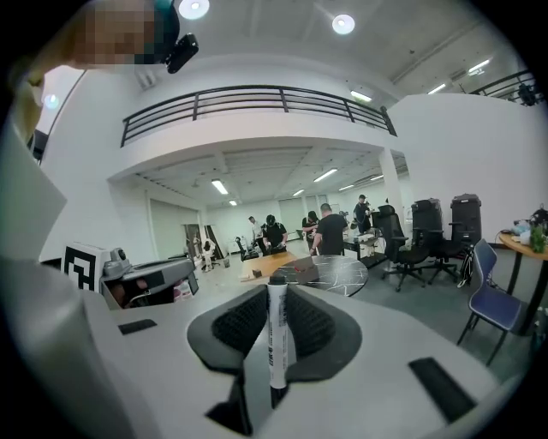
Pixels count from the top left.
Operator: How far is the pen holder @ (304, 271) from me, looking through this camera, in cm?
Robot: about 92.3 cm
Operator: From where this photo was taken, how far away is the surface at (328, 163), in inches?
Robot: about 146.9 in
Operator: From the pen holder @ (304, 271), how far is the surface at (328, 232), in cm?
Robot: about 116.9 cm
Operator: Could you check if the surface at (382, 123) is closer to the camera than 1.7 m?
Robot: no
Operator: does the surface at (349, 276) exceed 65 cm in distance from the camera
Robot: yes
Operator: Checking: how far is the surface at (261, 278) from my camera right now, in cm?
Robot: about 171.0 cm
